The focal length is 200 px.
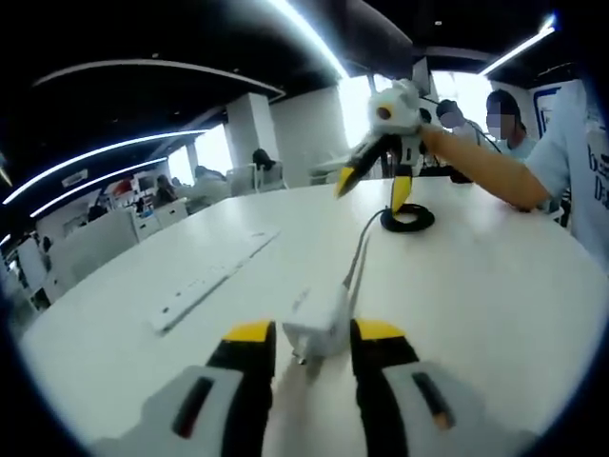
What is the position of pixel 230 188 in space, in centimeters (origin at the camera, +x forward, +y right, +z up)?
(211.2, -88.8, 43.3)

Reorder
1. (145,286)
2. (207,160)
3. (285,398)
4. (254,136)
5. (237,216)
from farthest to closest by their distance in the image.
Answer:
(207,160), (254,136), (237,216), (145,286), (285,398)

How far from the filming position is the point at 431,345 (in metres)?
0.105

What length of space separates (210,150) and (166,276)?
5497 mm

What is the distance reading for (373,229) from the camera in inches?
12.27

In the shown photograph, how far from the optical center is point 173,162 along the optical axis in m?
5.054

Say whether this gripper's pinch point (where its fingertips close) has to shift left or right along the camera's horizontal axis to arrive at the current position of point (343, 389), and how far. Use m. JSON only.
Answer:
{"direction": "right", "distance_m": 0.024}

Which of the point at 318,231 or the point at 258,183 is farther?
the point at 258,183

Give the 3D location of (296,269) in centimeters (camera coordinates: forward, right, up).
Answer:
(24.4, -1.6, -5.2)

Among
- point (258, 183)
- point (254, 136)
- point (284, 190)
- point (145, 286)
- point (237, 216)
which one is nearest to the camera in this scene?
point (145, 286)

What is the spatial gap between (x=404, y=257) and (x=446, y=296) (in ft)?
0.268

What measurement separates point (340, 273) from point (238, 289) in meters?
0.122

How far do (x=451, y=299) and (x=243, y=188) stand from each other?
89.26 inches

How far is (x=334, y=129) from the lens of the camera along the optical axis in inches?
160.77

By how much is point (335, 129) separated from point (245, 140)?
1985mm

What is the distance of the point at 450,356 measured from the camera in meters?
0.089

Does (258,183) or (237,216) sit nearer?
(237,216)

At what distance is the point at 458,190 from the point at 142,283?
2.458 ft

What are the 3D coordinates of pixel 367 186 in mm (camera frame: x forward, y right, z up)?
(636, 193, 137)

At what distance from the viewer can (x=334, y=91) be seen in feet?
12.349

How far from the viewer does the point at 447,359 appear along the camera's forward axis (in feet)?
0.289

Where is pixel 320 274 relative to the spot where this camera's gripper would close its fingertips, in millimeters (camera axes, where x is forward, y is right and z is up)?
(101, 15, -3)

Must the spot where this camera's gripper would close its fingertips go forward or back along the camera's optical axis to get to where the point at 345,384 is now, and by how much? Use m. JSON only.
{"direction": "back", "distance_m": 0.027}

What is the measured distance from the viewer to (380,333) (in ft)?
0.277

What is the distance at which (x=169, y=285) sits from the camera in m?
0.250

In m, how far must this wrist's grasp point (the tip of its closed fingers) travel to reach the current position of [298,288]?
0.086

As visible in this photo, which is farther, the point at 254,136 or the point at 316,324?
the point at 254,136
